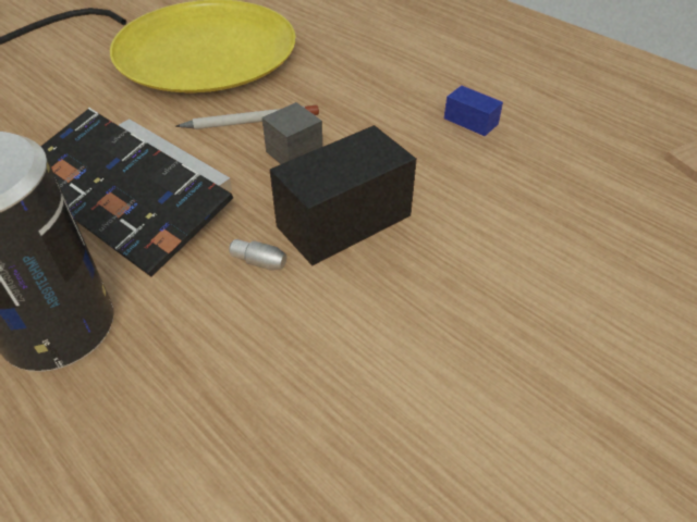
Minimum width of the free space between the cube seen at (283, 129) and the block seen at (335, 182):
47 millimeters
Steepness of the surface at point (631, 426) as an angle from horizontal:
0°
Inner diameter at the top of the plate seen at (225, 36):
169 millimeters
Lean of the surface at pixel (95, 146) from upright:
78°
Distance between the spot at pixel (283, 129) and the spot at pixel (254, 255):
111 millimeters
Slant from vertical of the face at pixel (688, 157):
89°
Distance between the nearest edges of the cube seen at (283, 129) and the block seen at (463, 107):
112 millimeters
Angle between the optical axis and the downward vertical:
43°
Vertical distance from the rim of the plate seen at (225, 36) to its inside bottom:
11 millimeters
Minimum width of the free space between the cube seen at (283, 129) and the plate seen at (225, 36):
77 millimeters
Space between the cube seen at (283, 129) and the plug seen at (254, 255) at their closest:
87 millimeters
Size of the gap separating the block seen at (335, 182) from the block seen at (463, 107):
104 millimeters
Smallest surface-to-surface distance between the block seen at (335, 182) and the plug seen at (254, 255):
12 millimeters
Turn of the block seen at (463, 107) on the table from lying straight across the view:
39°
